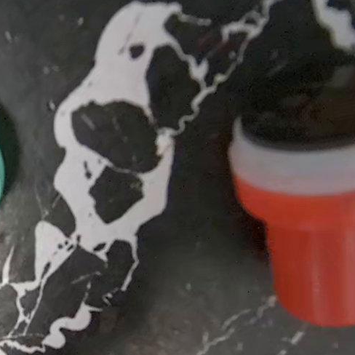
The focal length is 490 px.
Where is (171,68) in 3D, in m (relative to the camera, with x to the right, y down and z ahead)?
(-0.002, -0.017, 0.091)

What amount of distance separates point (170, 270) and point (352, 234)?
3.5 cm

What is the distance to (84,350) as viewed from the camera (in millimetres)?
105

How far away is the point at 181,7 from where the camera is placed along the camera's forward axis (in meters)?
0.089

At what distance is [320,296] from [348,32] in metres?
0.040

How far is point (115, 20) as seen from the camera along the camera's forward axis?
88 millimetres

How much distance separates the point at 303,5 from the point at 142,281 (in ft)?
0.173

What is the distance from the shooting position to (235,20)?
91 mm

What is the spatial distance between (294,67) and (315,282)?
0.034m

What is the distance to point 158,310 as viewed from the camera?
0.105 metres

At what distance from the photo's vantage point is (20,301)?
10.0 cm

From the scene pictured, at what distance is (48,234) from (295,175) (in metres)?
0.048

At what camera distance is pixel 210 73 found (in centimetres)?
9.3

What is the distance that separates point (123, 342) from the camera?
106 mm

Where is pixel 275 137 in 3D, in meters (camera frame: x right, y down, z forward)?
(0.012, -0.005, 0.077)

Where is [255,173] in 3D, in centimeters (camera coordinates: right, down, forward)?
(1.0, 0.0, 7.8)

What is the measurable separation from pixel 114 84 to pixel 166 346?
5.3cm

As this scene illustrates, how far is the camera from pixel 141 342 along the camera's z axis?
0.106 meters
